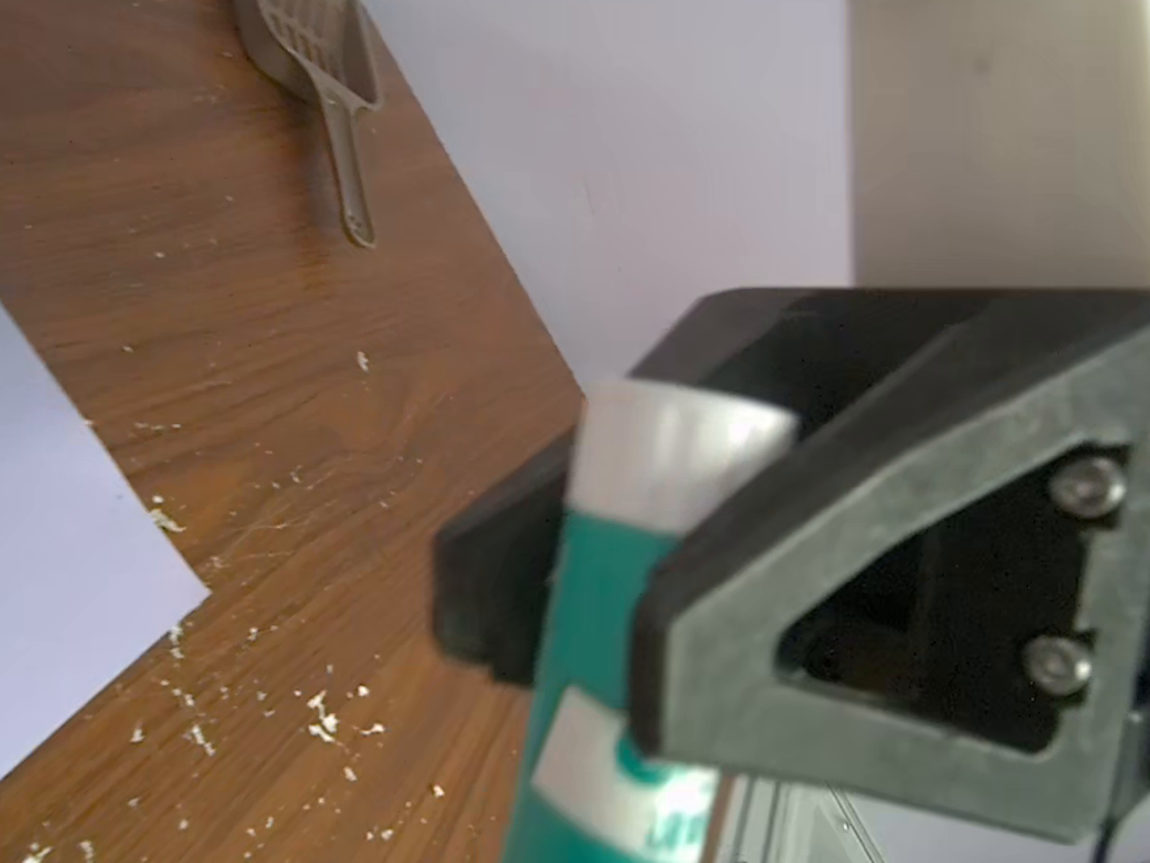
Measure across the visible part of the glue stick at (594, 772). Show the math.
Real size ≈ 2.1 cm
Opposite edges: (526, 757), (714, 799)
Apparent size = √((714 − 526)² + (799 − 757)²) = 193 px
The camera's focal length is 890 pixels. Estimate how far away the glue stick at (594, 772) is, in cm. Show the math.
Depth = focal length × real size ÷ apparent size = 890 × 2.1 ÷ 193 = 9.7 cm
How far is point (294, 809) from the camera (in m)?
0.31
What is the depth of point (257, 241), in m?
0.41
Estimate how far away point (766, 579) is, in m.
0.08
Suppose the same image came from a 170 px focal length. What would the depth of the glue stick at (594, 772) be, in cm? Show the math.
Depth = focal length × real size ÷ apparent size = 170 × 2.1 ÷ 193 = 1.8 cm
